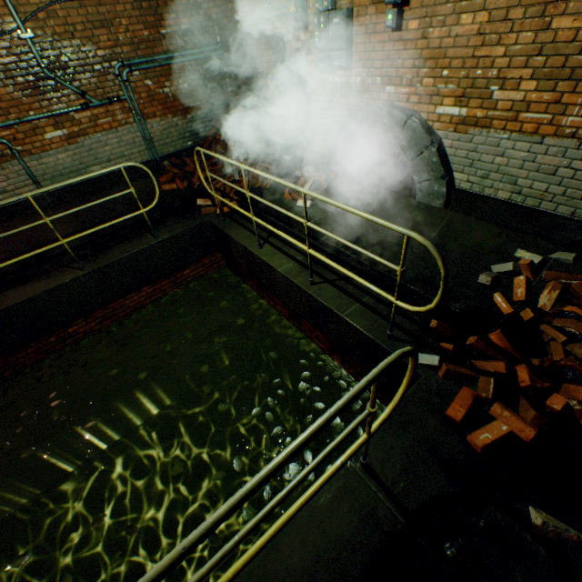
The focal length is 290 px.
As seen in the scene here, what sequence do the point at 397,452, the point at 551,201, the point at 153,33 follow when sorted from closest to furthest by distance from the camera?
1. the point at 397,452
2. the point at 551,201
3. the point at 153,33

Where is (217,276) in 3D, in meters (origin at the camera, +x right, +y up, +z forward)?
(-1.57, 0.30, 6.25)

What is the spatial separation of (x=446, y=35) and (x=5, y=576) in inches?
453

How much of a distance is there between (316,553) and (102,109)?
24.7ft

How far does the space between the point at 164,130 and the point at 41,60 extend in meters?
2.13

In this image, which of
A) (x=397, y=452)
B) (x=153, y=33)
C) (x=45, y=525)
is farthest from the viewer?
(x=45, y=525)

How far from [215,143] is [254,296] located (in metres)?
4.04

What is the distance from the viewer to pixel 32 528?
6133 mm

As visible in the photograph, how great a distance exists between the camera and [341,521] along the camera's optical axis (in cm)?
204

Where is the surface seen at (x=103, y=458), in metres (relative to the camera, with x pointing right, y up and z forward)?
(-4.36, -3.89, 6.75)

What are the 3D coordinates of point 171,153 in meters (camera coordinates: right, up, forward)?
(-2.79, 3.22, 6.80)

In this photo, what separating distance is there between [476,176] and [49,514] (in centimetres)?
1014

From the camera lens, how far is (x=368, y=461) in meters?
2.29

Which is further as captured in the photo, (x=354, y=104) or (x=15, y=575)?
(x=15, y=575)

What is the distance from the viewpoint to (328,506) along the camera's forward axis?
2109 millimetres

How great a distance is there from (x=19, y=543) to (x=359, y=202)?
31.4 feet

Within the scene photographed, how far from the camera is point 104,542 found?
6.15 meters

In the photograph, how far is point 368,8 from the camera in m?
3.71

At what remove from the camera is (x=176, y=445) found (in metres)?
7.23

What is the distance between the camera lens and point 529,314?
2857mm

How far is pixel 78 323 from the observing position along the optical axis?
203 inches

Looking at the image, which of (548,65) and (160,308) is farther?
(160,308)

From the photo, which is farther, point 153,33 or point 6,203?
point 153,33
